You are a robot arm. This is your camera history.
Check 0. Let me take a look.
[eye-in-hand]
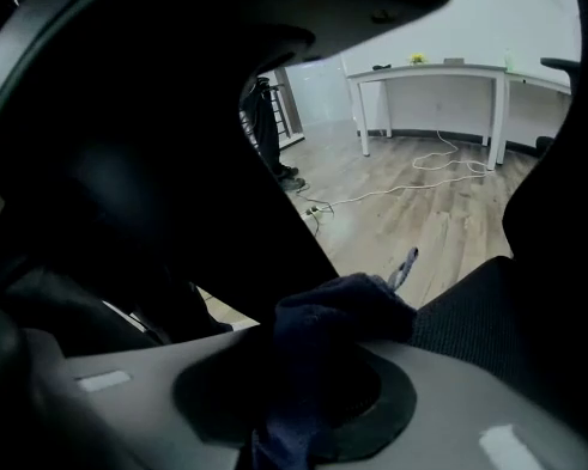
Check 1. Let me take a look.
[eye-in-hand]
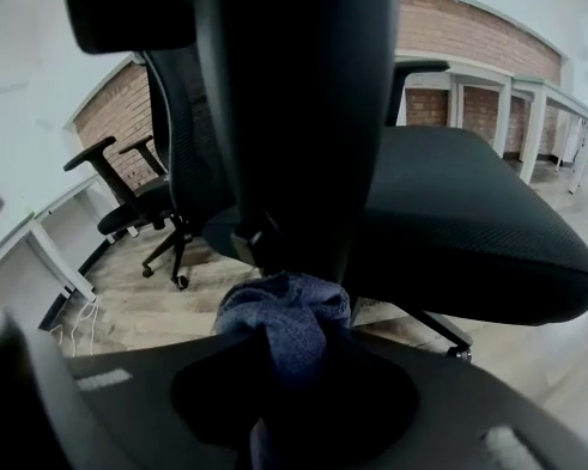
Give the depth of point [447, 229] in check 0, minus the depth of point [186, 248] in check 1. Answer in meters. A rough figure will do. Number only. -0.41
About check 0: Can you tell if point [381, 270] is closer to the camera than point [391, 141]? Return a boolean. True
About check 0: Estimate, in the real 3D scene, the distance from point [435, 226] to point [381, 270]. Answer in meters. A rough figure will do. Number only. 0.38
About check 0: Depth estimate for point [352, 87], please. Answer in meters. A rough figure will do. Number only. 1.27
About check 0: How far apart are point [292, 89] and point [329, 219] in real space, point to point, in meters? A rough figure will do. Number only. 2.91
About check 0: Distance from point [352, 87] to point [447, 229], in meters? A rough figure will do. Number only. 1.39
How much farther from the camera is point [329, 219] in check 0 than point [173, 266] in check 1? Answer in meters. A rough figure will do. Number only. 0.22
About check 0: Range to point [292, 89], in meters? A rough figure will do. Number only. 2.62
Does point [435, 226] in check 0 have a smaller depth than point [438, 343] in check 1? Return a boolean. False
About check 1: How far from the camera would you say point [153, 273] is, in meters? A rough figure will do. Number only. 0.96
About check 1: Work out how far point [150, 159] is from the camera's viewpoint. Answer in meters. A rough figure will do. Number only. 0.92
